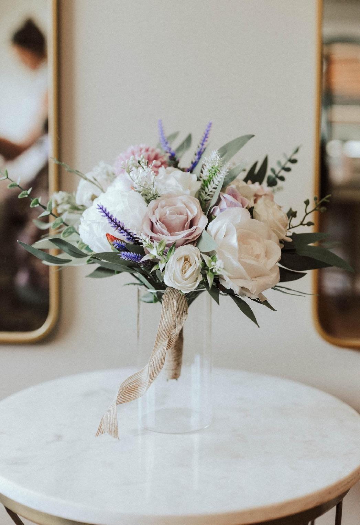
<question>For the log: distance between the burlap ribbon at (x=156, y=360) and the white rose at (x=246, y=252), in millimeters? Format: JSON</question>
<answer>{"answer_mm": 178}</answer>
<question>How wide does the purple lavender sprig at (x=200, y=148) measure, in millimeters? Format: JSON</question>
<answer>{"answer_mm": 10}</answer>
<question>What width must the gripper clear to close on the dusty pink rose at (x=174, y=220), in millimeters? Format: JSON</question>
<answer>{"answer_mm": 76}</answer>
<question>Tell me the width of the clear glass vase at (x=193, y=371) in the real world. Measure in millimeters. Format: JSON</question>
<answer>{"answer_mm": 94}</answer>
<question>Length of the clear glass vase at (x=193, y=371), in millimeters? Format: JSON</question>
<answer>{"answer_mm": 184}</answer>
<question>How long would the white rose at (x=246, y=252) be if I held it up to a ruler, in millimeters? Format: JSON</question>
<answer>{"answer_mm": 114}</answer>
